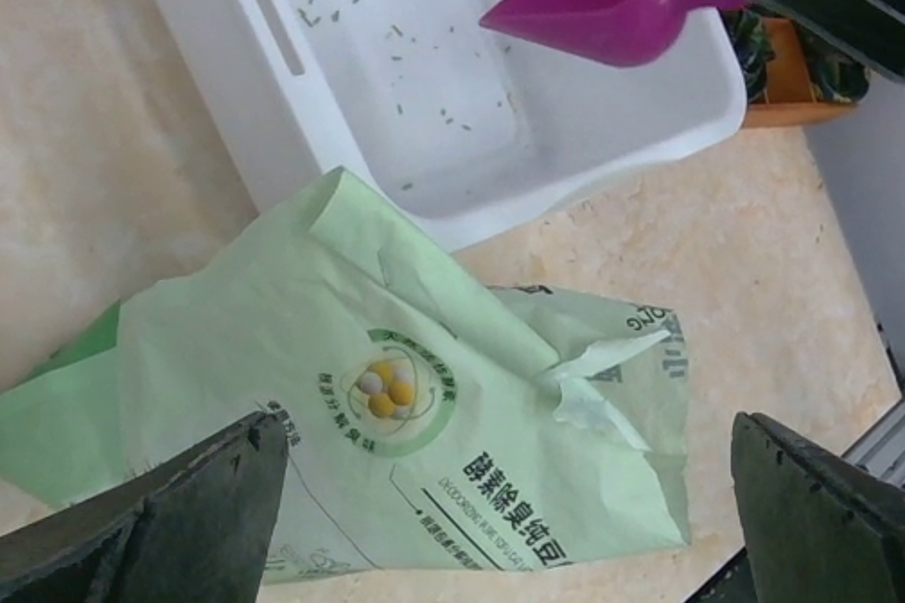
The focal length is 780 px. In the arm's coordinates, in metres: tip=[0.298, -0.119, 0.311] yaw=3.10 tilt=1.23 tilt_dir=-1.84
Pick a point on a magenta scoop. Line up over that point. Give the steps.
Magenta scoop: pixel (602, 11)
Going straight down, the gripper lands at: (184, 516)
Gap right in the picture: about 0.118 m
Gap up in the picture: about 0.222 m
Picture right, in the arm's axes = (cos(yaw), sin(yaw)) = (cos(3.10), sin(3.10)) = (-0.999, 0.042)
Picture up, in the arm's axes = (-sin(yaw), cos(yaw)) = (-0.042, -0.999)
Move = gap right * picture right + gap up * picture up = 0.118 * (-0.999, 0.042) + 0.222 * (-0.042, -0.999) = (-0.127, -0.217) m
New position = tip + move = (0.298, -0.119) + (-0.127, -0.217) = (0.171, -0.336) m
Length of the move = sqrt((-0.127)^2 + (-0.217)^2) = 0.251 m
Lined up before the move (within 0.02 m)? 0.251 >= 0.02, so no
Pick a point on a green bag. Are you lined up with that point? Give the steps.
Green bag: pixel (480, 404)
Going straight down, the gripper lands at: (184, 516)
Gap right in the picture: about 0.055 m
Gap up in the picture: about 0.030 m
Picture right, in the arm's axes = (cos(yaw), sin(yaw)) = (cos(3.10), sin(3.10)) = (-0.999, 0.042)
Picture up, in the arm's axes = (-sin(yaw), cos(yaw)) = (-0.042, -0.999)
Move = gap right * picture right + gap up * picture up = 0.055 * (-0.999, 0.042) + 0.030 * (-0.042, -0.999) = (-0.056, -0.028) m
New position = tip + move = (0.298, -0.119) + (-0.056, -0.028) = (0.242, -0.147) m
Length of the move = sqrt((-0.056)^2 + (-0.028)^2) = 0.063 m
Lined up (within 0.02 m)? 0.063 >= 0.02, so no
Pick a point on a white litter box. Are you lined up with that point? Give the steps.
White litter box: pixel (327, 2)
Going straight down, the gripper lands at: (184, 516)
Gap right in the picture: about 0.046 m
Gap up in the picture: about 0.323 m
Picture right, in the arm's axes = (cos(yaw), sin(yaw)) = (cos(3.10), sin(3.10)) = (-0.999, 0.042)
Picture up, in the arm's axes = (-sin(yaw), cos(yaw)) = (-0.042, -0.999)
Move = gap right * picture right + gap up * picture up = 0.046 * (-0.999, 0.042) + 0.323 * (-0.042, -0.999) = (-0.060, -0.321) m
New position = tip + move = (0.298, -0.119) + (-0.060, -0.321) = (0.238, -0.440) m
Length of the move = sqrt((-0.060)^2 + (-0.321)^2) = 0.327 m
Lined up (within 0.02 m)? 0.327 >= 0.02, so no
